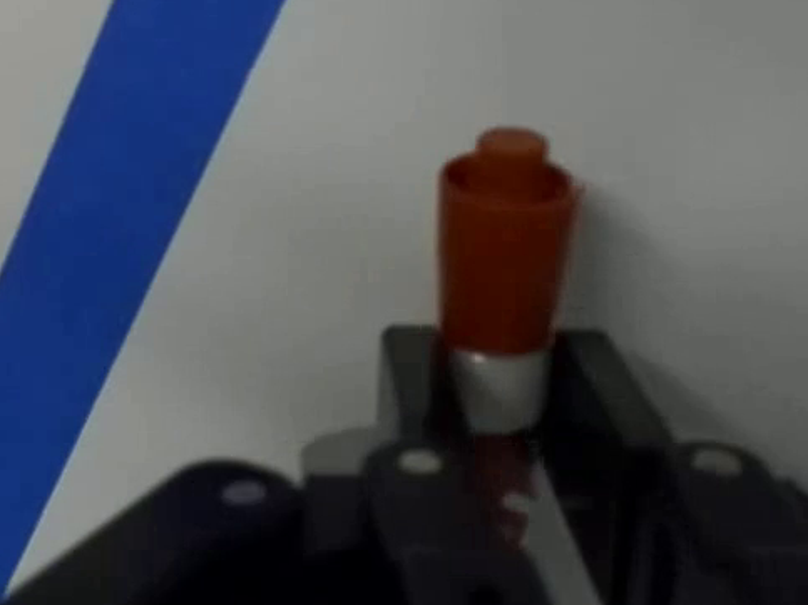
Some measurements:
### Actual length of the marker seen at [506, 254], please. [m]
Around 0.040 m, longest side.

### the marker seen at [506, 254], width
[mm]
I'd put it at 15 mm.

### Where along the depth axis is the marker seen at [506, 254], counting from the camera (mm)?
It's 146 mm away.

